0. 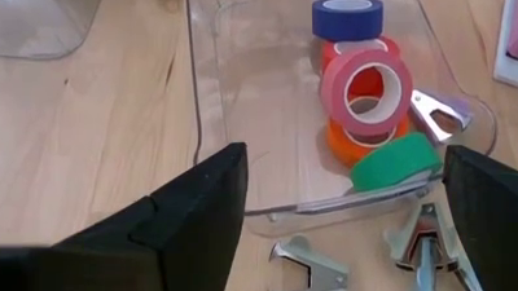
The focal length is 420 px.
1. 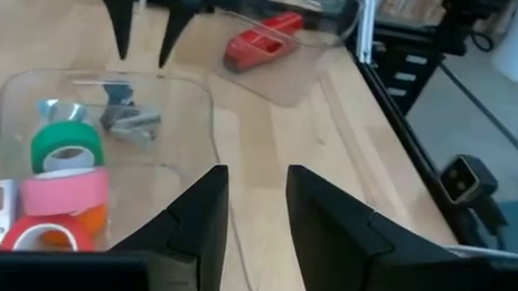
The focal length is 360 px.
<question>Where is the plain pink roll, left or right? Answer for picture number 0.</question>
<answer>Right</answer>
